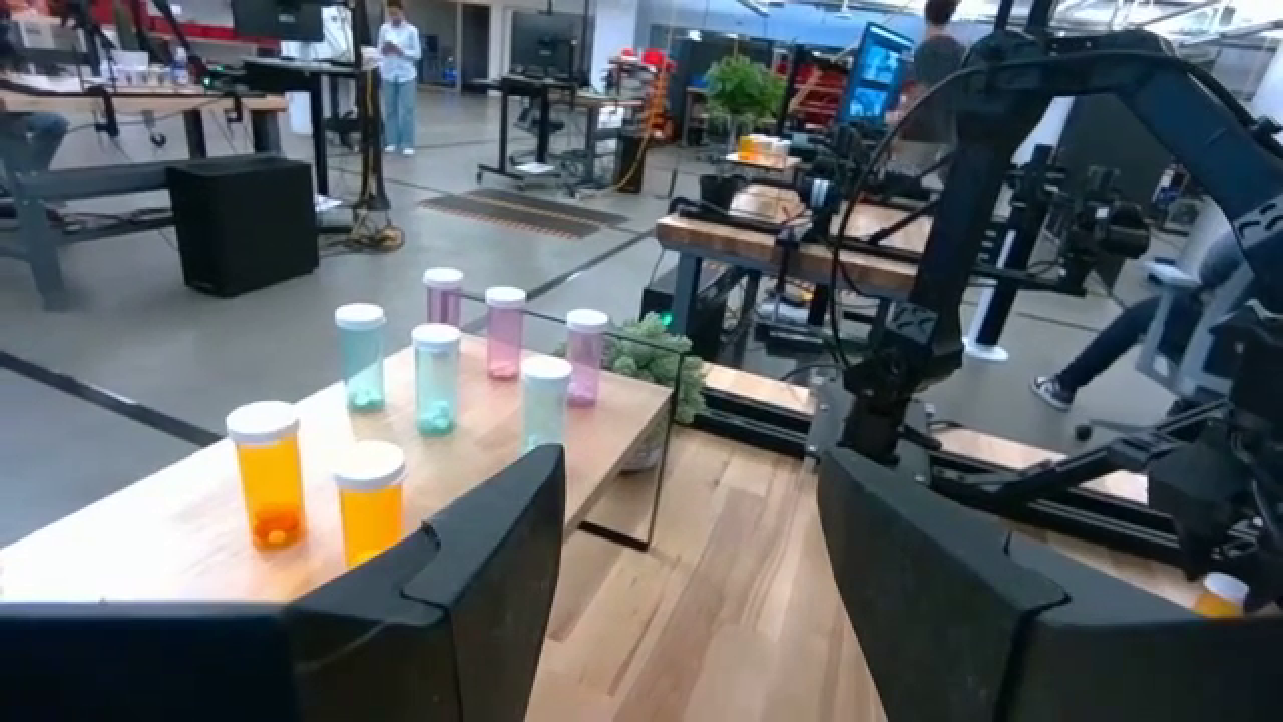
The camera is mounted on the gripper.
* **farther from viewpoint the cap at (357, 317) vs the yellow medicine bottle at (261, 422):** the cap
